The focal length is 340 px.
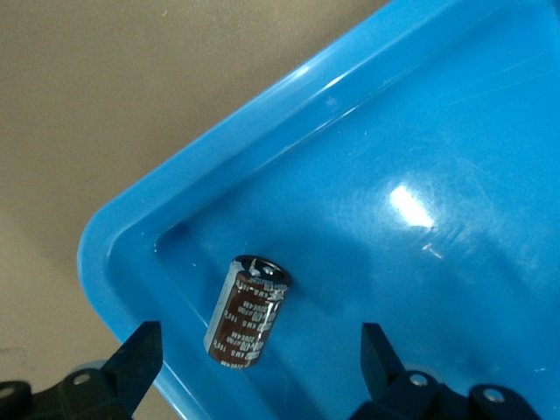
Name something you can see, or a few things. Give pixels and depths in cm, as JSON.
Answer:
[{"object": "brown capacitor", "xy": [248, 312], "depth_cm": 14.9}, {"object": "tray", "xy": [262, 131], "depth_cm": 13.2}]

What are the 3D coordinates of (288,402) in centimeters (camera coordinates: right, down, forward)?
(0.3, 10.6, 19.0)

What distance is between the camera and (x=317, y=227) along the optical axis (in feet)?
0.55

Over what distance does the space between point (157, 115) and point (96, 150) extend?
3.7 cm

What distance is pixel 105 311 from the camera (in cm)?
15.3

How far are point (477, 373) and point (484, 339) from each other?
0.066 feet

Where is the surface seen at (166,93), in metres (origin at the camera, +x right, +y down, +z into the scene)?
(-0.056, -0.058, 0.162)

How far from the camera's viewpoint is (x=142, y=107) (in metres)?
0.16

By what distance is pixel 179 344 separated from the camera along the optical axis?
167 mm

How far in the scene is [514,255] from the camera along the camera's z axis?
166 millimetres

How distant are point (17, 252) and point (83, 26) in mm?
124

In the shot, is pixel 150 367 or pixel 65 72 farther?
pixel 65 72

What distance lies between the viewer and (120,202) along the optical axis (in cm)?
14.2

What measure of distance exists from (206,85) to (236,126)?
0.04 m

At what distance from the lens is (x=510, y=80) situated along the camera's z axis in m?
0.15

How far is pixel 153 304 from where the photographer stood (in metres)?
0.17

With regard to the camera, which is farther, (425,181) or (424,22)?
(425,181)
